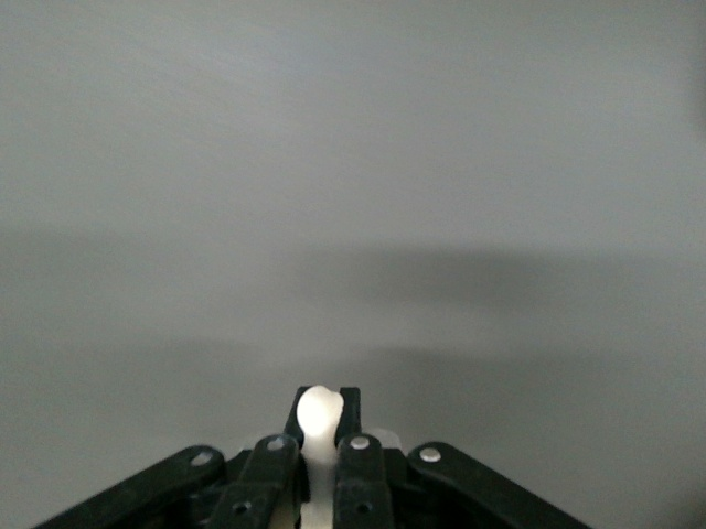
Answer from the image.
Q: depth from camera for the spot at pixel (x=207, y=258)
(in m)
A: Around 0.226 m
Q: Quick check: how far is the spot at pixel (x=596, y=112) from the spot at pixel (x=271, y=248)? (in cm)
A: Around 17.9 cm
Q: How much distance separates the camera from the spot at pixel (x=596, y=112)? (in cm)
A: Around 21.3 cm
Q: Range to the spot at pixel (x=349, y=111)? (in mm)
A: Around 211 mm
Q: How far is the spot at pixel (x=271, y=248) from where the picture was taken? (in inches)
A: Around 8.9 in
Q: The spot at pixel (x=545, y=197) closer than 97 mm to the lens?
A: No
